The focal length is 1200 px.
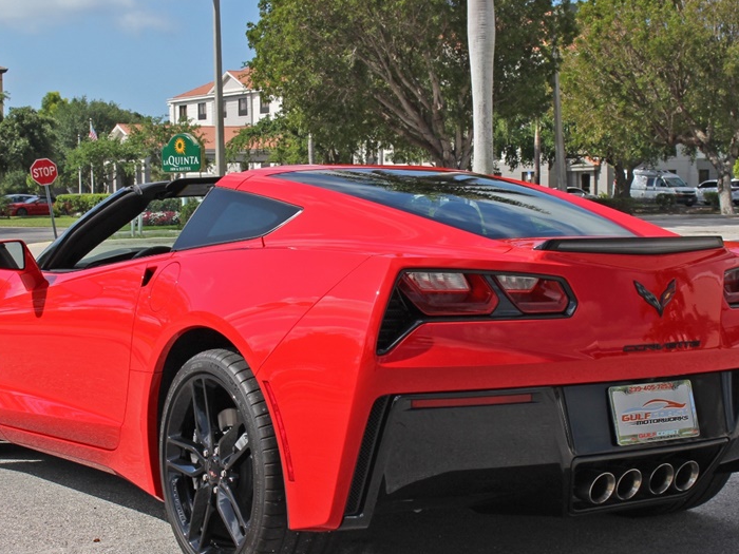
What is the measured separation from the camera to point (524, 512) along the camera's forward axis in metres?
3.70

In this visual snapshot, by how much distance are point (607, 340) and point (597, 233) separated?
2.89ft

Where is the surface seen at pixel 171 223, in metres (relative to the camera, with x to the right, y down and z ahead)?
(-0.83, -0.22, 5.00)

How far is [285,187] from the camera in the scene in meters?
4.20

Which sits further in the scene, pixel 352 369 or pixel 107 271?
pixel 107 271

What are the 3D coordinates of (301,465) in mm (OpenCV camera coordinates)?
(-198, 549, 3463)

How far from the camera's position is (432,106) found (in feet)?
151

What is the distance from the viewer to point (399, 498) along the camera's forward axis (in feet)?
11.2

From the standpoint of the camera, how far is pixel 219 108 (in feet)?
92.2

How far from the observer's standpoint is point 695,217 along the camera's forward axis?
167ft

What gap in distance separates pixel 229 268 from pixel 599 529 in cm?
175

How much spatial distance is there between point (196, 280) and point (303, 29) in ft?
132

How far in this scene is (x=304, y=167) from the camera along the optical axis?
179 inches

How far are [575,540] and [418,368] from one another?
1.43m

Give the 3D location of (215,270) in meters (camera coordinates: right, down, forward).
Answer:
(-0.51, -0.02, 3.99)

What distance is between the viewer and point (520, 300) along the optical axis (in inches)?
135

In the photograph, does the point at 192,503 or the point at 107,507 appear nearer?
the point at 192,503

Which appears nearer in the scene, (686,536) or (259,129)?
(686,536)

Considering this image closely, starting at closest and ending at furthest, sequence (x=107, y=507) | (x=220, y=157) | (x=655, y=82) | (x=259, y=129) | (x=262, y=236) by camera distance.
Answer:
(x=262, y=236), (x=107, y=507), (x=220, y=157), (x=655, y=82), (x=259, y=129)

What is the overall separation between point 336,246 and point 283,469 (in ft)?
2.27

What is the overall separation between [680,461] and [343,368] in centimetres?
118

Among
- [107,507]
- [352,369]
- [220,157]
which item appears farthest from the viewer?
[220,157]

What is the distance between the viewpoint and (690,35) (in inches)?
1971
